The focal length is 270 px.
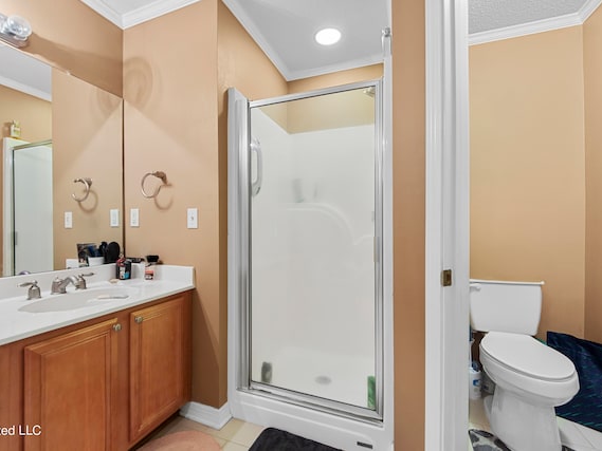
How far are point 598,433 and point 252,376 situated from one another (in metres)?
2.02

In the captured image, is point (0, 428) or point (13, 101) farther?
point (13, 101)

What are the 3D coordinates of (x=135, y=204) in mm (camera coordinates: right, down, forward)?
(-1150, -146, 1826)

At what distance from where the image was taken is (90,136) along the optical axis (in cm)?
173

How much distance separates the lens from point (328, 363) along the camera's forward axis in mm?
1792

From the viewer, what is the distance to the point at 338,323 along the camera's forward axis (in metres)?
1.78

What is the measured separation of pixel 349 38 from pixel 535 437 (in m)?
2.79

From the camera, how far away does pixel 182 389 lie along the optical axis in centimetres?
158

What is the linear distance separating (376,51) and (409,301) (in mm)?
2130

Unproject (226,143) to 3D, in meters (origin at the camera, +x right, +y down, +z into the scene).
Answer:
(-0.48, -0.52, 1.70)

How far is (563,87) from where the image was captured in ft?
6.57

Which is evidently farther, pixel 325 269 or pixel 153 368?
pixel 325 269

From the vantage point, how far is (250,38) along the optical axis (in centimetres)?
200

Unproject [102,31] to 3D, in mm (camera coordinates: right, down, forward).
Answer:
(-1330, -1297, 1743)

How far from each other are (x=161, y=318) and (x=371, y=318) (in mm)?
1166

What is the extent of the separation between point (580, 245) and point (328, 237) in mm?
1740

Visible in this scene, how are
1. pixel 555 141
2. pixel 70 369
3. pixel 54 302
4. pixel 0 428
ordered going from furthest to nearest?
pixel 555 141, pixel 54 302, pixel 70 369, pixel 0 428

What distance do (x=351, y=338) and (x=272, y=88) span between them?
2091 mm

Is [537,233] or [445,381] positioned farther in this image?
[537,233]

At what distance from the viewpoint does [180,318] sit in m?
1.58

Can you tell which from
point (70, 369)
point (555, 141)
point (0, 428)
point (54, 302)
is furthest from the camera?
point (555, 141)

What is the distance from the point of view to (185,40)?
5.57ft

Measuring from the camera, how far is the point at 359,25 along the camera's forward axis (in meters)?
2.04
